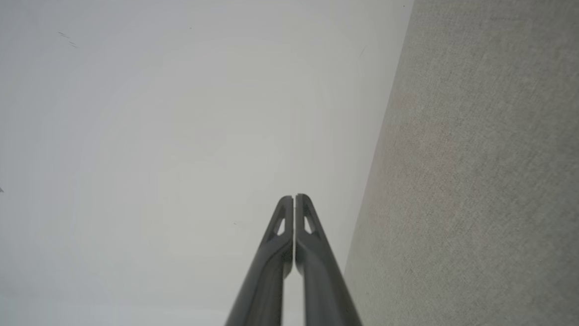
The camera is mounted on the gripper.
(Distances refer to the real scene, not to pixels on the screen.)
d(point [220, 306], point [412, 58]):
901 mm
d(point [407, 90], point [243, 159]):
412 mm
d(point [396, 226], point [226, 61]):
437 mm
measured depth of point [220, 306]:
833 mm
